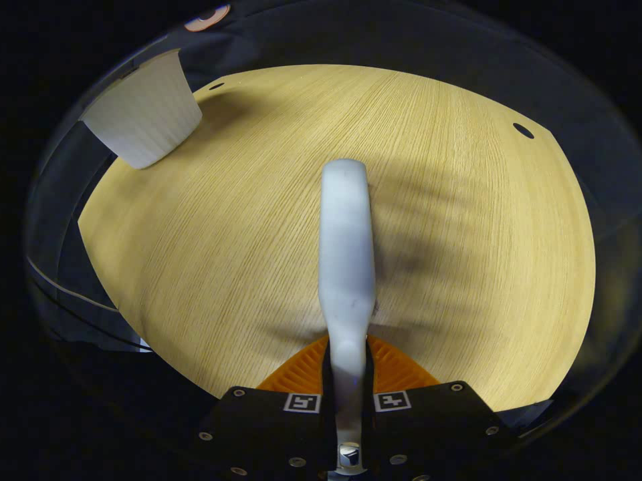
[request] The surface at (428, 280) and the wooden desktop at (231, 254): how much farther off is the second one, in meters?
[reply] 0.029 meters
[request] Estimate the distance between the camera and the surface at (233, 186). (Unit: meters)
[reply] 0.204 meters
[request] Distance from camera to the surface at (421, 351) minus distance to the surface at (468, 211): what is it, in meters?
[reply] -0.031 meters
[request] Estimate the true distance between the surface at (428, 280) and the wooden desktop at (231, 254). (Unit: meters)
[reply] 0.160 meters
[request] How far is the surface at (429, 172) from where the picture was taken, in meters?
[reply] 0.179 meters
